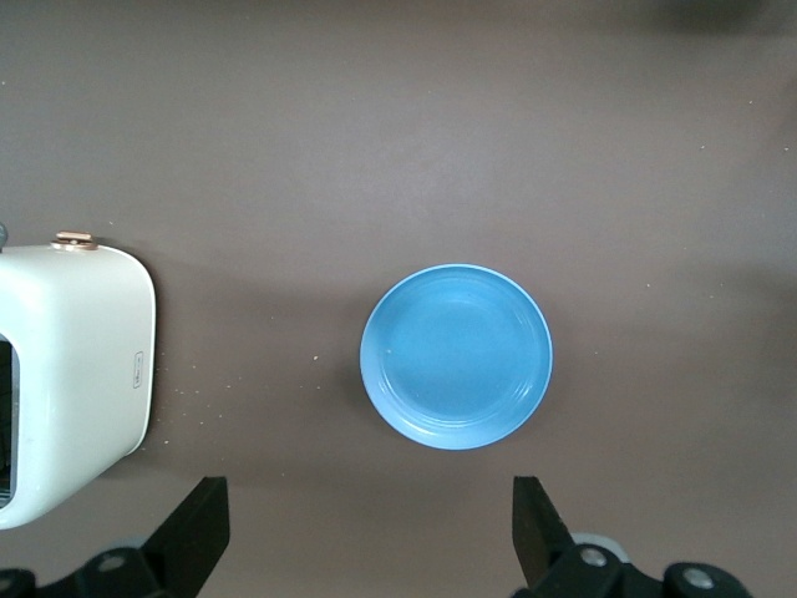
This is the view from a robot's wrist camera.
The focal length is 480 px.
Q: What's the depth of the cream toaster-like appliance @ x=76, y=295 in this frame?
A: about 39.0 centimeters
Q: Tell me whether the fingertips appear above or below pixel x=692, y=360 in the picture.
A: below
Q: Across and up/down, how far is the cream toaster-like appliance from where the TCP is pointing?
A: left: 25.6 centimeters and up: 4.9 centimeters
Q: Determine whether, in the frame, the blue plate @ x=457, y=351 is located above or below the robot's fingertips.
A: above
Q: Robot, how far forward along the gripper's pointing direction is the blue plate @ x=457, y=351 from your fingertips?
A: about 35.5 centimeters
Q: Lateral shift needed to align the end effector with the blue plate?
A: right: 6.9 centimeters
